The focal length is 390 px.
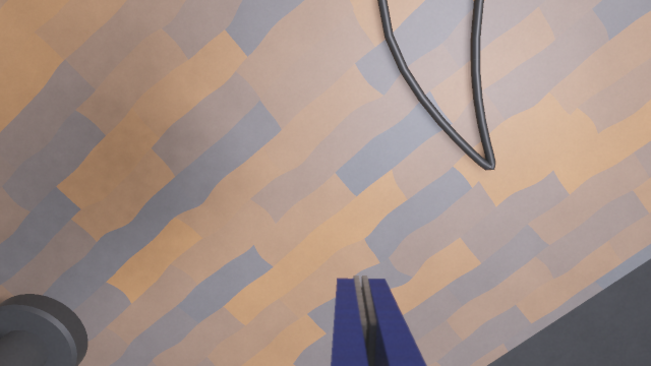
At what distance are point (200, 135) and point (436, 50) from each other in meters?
0.196

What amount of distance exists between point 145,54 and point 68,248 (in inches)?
7.25

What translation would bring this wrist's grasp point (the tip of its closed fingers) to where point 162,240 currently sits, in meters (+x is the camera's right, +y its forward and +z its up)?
(-0.151, 0.237, -0.018)

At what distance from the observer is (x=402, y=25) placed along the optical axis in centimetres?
29.3

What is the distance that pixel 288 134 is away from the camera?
0.316 m

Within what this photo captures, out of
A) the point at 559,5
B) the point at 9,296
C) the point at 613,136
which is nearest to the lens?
the point at 559,5

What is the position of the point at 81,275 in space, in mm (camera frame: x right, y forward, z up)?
(-218, 351, -82)

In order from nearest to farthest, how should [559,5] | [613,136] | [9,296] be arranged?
[559,5], [613,136], [9,296]

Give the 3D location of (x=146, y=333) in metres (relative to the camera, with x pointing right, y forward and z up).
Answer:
(-0.167, 0.368, -0.142)

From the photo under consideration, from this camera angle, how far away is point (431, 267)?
0.349m

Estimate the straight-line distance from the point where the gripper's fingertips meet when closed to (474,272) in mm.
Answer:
280

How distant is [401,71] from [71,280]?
0.337 meters

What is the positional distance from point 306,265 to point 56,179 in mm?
222

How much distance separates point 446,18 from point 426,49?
0.082ft

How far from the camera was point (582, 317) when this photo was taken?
51.20 inches

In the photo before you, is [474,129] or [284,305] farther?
[284,305]

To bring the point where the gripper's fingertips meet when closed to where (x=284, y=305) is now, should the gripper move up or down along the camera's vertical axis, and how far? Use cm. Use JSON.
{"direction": "down", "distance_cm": 8.0}

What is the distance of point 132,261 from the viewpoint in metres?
0.347

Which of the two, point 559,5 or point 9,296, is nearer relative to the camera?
point 559,5

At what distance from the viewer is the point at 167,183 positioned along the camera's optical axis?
1.074 feet

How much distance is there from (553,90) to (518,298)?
0.185 m

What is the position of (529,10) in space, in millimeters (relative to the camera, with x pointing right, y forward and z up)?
(151, 290, 127)

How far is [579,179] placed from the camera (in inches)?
12.86

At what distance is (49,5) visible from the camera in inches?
11.38

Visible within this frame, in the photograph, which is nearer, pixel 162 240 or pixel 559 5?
pixel 559 5

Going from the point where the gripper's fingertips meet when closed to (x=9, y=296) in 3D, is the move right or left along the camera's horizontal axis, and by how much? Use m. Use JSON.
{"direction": "left", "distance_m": 0.296}

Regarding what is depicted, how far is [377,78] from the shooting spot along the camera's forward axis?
11.96 inches
